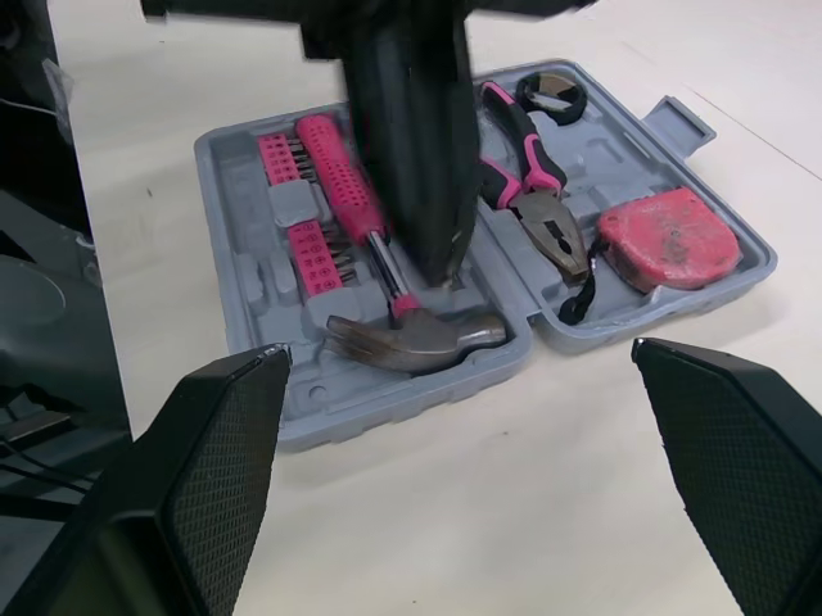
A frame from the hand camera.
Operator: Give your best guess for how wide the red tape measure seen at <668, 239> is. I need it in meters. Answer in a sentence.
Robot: The red tape measure seen at <668, 239> has a width of 0.061 meters.
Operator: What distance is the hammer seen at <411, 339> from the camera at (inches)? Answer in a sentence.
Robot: The camera sees the hammer seen at <411, 339> at a depth of 8.3 inches.
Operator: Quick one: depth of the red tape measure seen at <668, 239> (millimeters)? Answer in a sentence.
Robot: From the viewpoint of this photo, the red tape measure seen at <668, 239> is 240 millimeters away.
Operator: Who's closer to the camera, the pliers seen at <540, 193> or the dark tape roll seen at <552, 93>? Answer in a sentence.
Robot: Comparing the pliers seen at <540, 193> and the dark tape roll seen at <552, 93>, the smaller distance from the camera belongs to the pliers.
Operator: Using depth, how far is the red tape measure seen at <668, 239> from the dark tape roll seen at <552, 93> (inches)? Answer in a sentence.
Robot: The 3D distance between the red tape measure seen at <668, 239> and the dark tape roll seen at <552, 93> comes to 5.9 inches.
